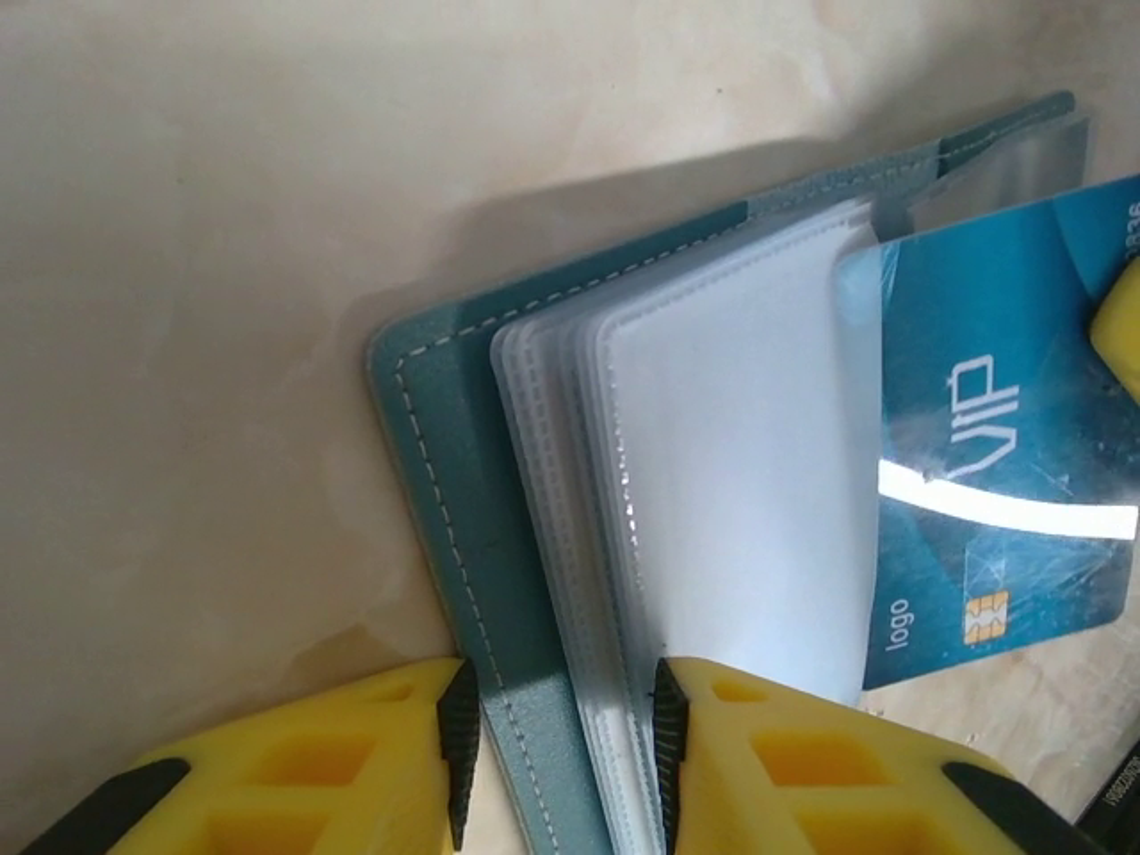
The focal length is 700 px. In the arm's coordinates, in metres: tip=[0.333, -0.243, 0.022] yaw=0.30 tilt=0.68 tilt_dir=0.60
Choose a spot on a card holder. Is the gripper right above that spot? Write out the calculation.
Card holder: pixel (446, 535)
Going straight down, the gripper lands at: (563, 688)
Error right in the image: about -0.013 m
Error up in the image: about 0.024 m
Image right, in the arm's axes = (cos(yaw), sin(yaw)) = (cos(0.30), sin(0.30)) = (0.955, 0.296)
Image up, in the arm's axes = (-sin(yaw), cos(yaw)) = (-0.296, 0.955)
Move = error right * image right + error up * image up = -0.013 * (0.955, 0.296) + 0.024 * (-0.296, 0.955) = (-0.020, 0.019) m
New position = tip + move = (0.333, -0.243) + (-0.020, 0.019) = (0.313, -0.224) m
Distance to move = sqrt((-0.020)^2 + 0.019^2) = 0.028 m
Lined up (within 0.02 m)? 0.028 >= 0.02, so no
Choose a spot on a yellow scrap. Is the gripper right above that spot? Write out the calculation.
Yellow scrap: pixel (1119, 330)
Going straight down, the gripper lands at: (563, 688)
Error right in the image: about 0.080 m
Error up in the image: about 0.046 m
Image right, in the arm's axes = (cos(yaw), sin(yaw)) = (cos(0.30), sin(0.30)) = (0.955, 0.296)
Image up, in the arm's axes = (-sin(yaw), cos(yaw)) = (-0.296, 0.955)
Move = error right * image right + error up * image up = 0.080 * (0.955, 0.296) + 0.046 * (-0.296, 0.955) = (0.063, 0.068) m
New position = tip + move = (0.333, -0.243) + (0.063, 0.068) = (0.396, -0.175) m
Distance to move = sqrt(0.063^2 + 0.068^2) = 0.093 m
Lined up (within 0.02 m)? 0.093 >= 0.02, so no
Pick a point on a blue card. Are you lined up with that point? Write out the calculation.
Blue card: pixel (998, 517)
Going straight down, the gripper lands at: (563, 688)
Error right in the image: about 0.077 m
Error up in the image: about 0.013 m
Image right, in the arm's axes = (cos(yaw), sin(yaw)) = (cos(0.30), sin(0.30)) = (0.955, 0.296)
Image up, in the arm's axes = (-sin(yaw), cos(yaw)) = (-0.296, 0.955)
Move = error right * image right + error up * image up = 0.077 * (0.955, 0.296) + 0.013 * (-0.296, 0.955) = (0.070, 0.035) m
New position = tip + move = (0.333, -0.243) + (0.070, 0.035) = (0.403, -0.208) m
Distance to move = sqrt(0.070^2 + 0.035^2) = 0.078 m
Lined up (within 0.02 m)? 0.078 >= 0.02, so no
